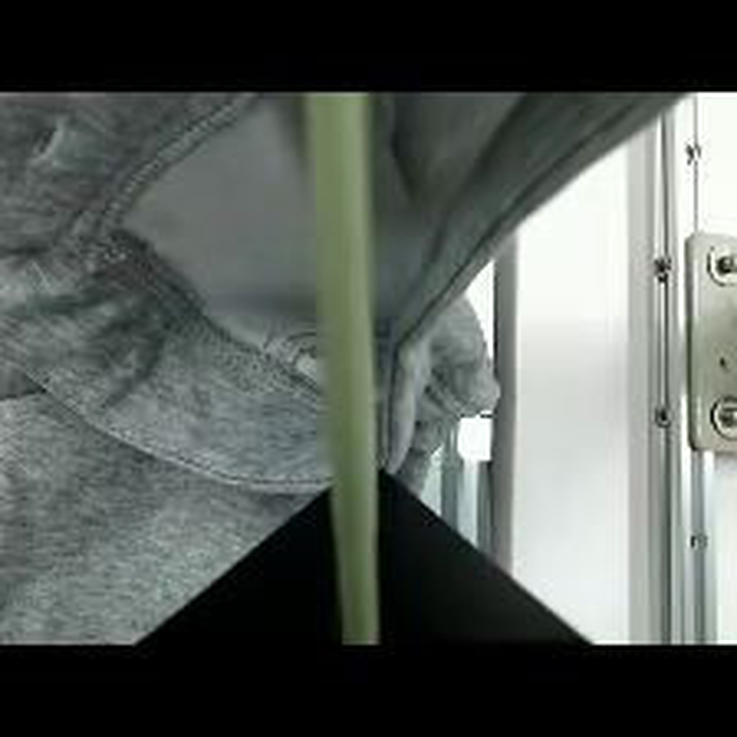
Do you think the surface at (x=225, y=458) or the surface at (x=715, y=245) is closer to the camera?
The surface at (x=225, y=458) is in front.
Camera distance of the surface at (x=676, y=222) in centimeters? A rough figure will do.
Approximately 36 centimetres.
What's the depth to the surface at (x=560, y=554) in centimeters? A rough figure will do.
Roughly 33 centimetres.
